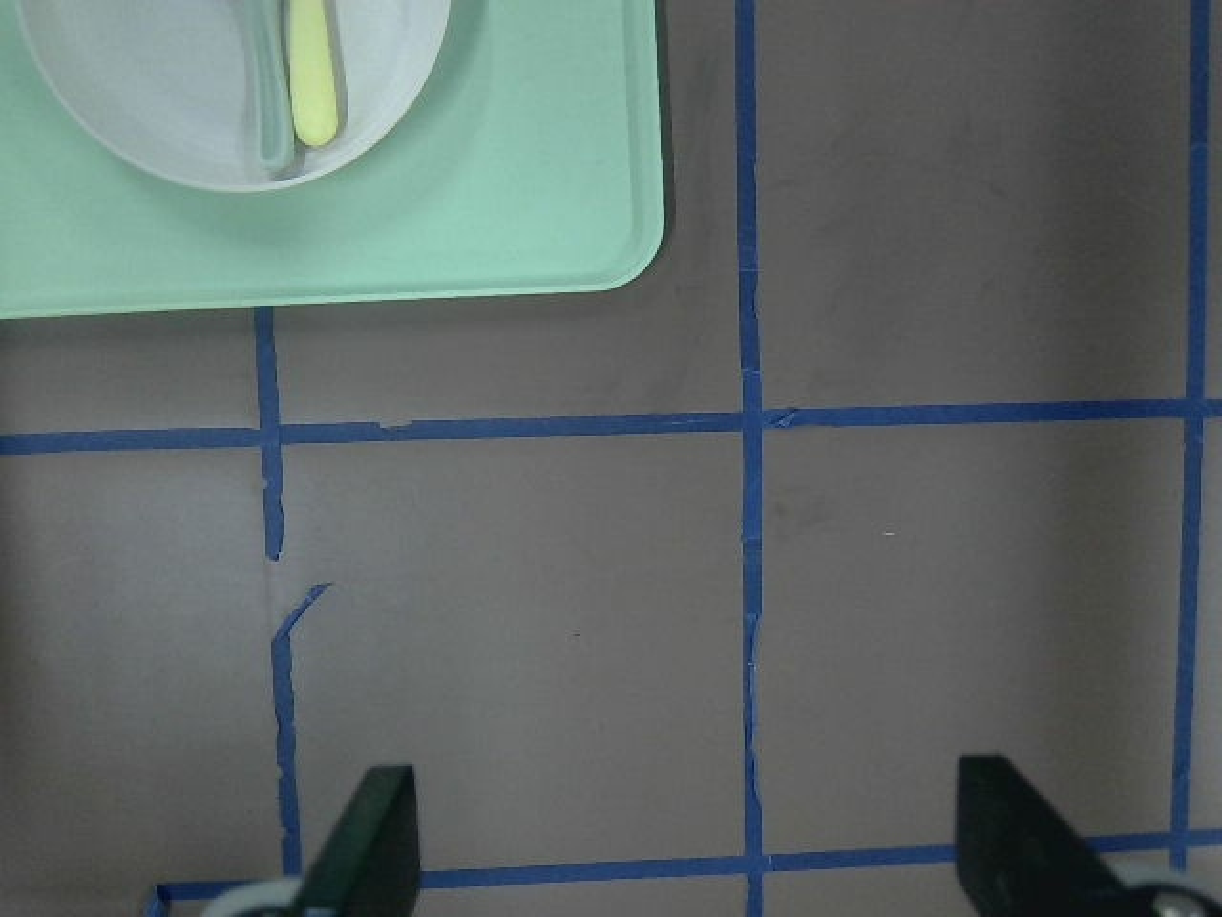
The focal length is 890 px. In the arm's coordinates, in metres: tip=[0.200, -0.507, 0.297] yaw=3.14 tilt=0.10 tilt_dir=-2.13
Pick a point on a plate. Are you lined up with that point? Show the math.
Plate: pixel (149, 75)
Spot straight below the gripper: (612, 565)
Gap right in the picture ~ -0.218 m
Gap up in the picture ~ 0.246 m
Picture right, in the arm's axes = (cos(yaw), sin(yaw)) = (cos(3.14), sin(3.14)) = (-1.000, 0.002)
Picture up, in the arm's axes = (-sin(yaw), cos(yaw)) = (-0.002, -1.000)
Move = gap right * picture right + gap up * picture up = -0.218 * (-1.000, 0.002) + 0.246 * (-0.002, -1.000) = (0.218, -0.246) m
New position = tip + move = (0.200, -0.507) + (0.218, -0.246) = (0.418, -0.753) m
Distance to move = sqrt(0.218**2 + (-0.246)**2) = 0.329 m
Lined up (within 0.02 m)? 0.329 >= 0.02, so no
